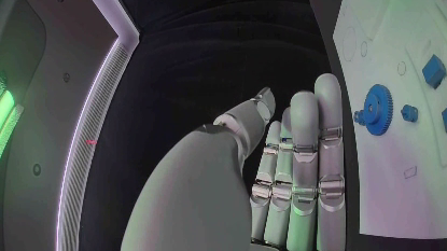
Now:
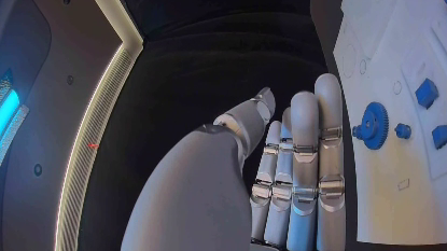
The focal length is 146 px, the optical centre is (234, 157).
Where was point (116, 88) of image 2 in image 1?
[113, 84]
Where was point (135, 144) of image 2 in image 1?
[132, 139]
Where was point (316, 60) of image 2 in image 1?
[315, 48]
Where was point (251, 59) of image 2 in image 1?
[249, 48]
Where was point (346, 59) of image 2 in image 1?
[346, 43]
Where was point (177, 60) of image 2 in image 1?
[173, 52]
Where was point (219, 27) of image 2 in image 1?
[215, 17]
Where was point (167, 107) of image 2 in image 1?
[164, 99]
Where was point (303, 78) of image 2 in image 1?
[302, 66]
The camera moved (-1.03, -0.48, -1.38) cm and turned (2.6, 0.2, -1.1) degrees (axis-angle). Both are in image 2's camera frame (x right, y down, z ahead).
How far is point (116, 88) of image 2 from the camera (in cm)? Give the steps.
Same point in image 1: (113, 84)
Lens distortion: too large to triangulate
Depth ~ 105.4 cm
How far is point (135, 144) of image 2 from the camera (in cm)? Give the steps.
Same point in image 1: (132, 139)
Lens distortion: too large to triangulate
Depth ~ 82.4 cm
